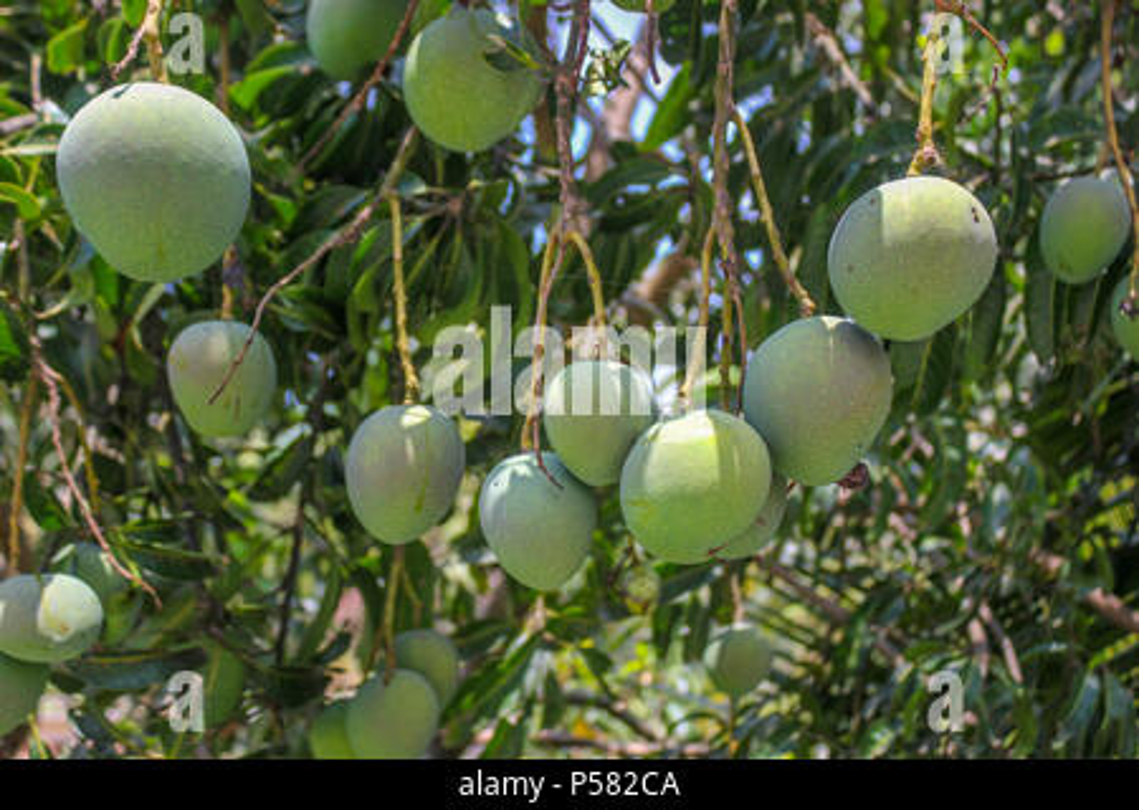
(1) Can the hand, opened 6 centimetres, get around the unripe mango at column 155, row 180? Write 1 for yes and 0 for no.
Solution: 0
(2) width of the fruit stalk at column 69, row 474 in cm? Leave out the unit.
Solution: 0.6
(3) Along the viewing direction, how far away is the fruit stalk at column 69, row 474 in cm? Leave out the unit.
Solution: 115.3
